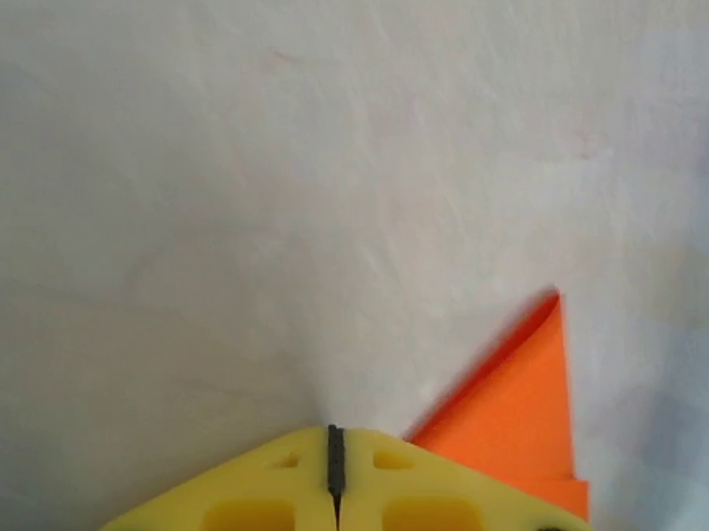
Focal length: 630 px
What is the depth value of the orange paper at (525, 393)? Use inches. Approx. 5.5 inches
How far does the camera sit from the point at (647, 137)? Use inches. Approx. 6.5 inches
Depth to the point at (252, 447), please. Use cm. Approx. 8.6 centimeters
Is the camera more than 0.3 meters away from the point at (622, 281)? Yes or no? No
